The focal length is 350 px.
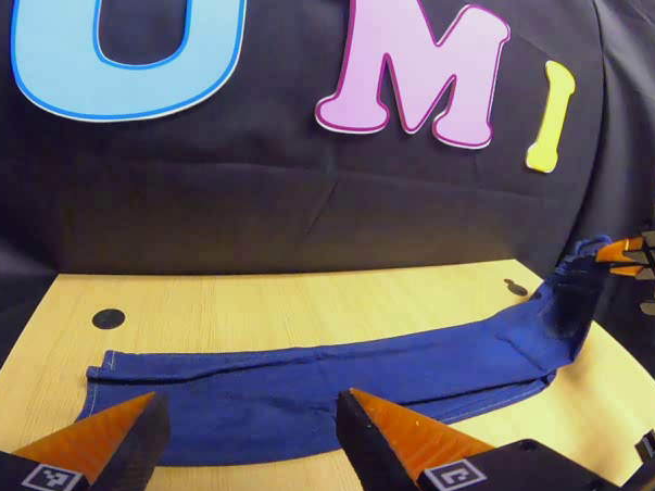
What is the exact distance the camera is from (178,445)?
11.90 inches

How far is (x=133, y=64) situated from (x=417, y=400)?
62.0 cm

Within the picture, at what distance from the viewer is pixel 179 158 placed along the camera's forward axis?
0.437m

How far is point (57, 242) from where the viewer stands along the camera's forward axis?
463 mm

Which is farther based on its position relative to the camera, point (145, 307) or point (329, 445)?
point (145, 307)

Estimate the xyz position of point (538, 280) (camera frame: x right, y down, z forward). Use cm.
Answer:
(58.5, 10.7, 82.3)

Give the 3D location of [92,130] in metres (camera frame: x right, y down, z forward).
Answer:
(-0.303, -0.177, 0.361)

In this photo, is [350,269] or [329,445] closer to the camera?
[329,445]

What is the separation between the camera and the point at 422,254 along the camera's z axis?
29.17 inches

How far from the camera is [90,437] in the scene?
86mm

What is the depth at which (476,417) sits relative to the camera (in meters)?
0.412

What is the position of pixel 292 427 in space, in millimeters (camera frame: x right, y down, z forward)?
(-30, 248, 365)

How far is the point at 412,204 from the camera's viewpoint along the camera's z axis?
63.1 centimetres

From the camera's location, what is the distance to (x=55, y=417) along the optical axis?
276 millimetres

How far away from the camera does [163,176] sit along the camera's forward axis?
1.471 ft

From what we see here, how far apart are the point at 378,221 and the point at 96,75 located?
0.527 meters

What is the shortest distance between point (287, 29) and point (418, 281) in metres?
0.592

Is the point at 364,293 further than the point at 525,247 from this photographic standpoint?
No

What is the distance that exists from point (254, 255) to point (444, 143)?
0.407 metres

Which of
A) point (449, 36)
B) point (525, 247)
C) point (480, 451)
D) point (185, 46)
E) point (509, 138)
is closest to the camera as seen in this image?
point (480, 451)

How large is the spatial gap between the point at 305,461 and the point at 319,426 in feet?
0.193

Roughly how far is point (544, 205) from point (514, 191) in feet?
0.544

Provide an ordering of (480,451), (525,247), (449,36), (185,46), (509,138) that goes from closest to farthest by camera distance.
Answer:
(480,451) → (185,46) → (449,36) → (509,138) → (525,247)
